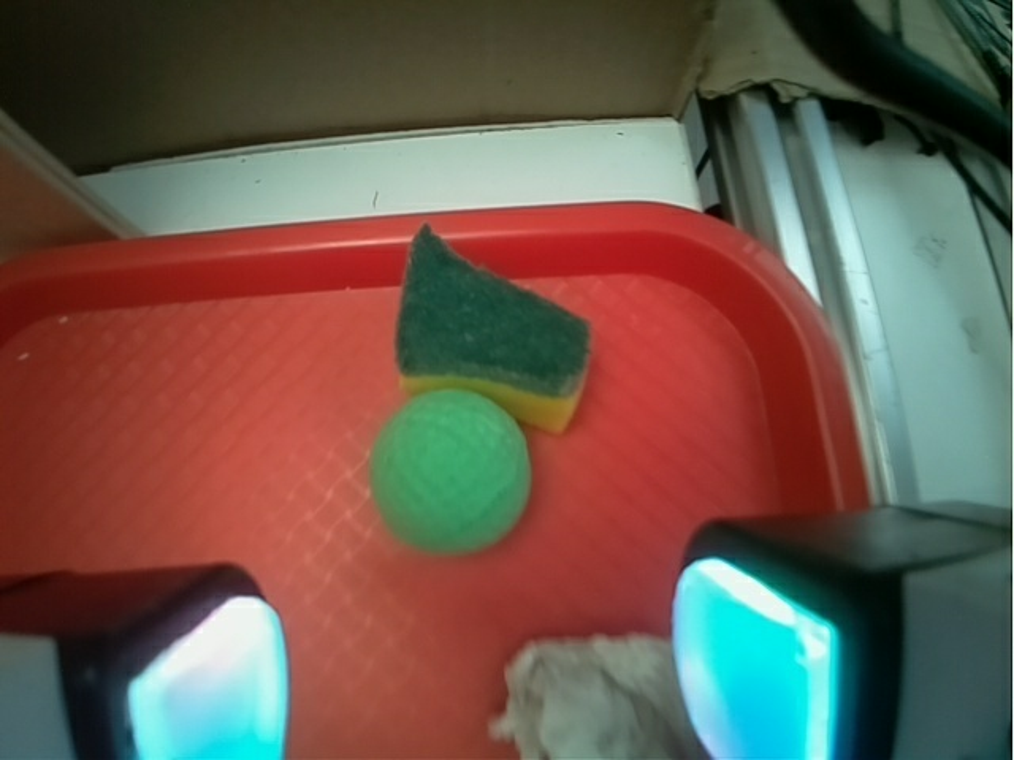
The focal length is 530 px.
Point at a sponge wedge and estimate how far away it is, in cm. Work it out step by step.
Pixel: (495, 336)
Edge pixels: (401, 305), (589, 357)
Span in the image = √((589 − 401)² + (357 − 305)²) = 195 px
Actual span ≈ 5.1 cm
Depth = focal length × actual span ÷ span in the image = 530 × 5.1 ÷ 195 = 13.9 cm
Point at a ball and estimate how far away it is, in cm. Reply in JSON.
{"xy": [452, 472], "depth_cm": 12.3}
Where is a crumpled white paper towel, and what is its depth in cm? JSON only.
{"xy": [590, 689], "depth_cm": 12.9}
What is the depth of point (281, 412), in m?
0.17
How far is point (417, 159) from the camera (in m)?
0.19
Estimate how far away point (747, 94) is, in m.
0.18
